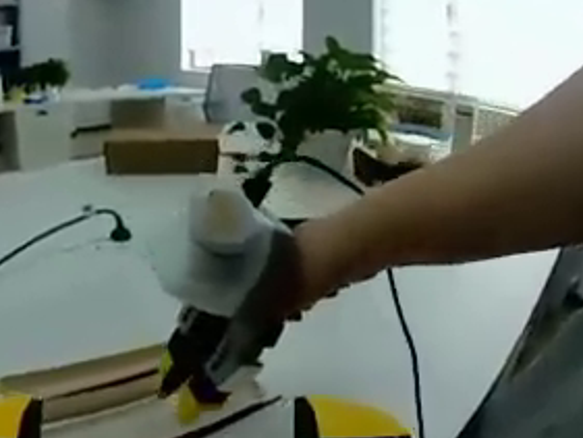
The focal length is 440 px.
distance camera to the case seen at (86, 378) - 14.5 inches
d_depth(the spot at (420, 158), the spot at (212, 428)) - 32.8 inches
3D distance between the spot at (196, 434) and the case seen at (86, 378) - 4.8 inches
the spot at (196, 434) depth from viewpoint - 13.7 inches
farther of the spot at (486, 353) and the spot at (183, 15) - The spot at (183, 15)
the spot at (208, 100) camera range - 126.2 inches
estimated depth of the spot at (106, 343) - 17.6 inches
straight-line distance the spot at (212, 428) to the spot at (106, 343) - 6.8 inches
